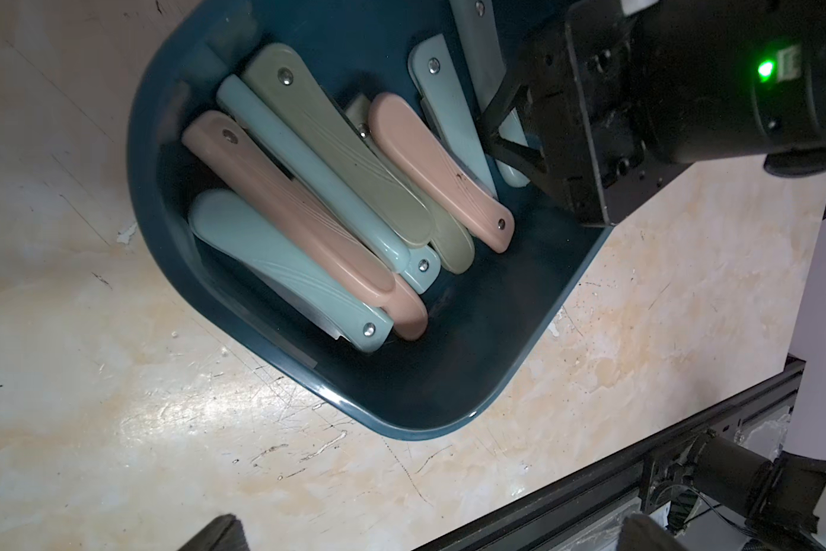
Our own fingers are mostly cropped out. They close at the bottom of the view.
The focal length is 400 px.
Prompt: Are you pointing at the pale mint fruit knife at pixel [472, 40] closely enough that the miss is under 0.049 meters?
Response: No

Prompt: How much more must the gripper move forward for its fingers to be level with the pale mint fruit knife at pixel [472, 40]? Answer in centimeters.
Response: Around 16.4 centimeters forward.

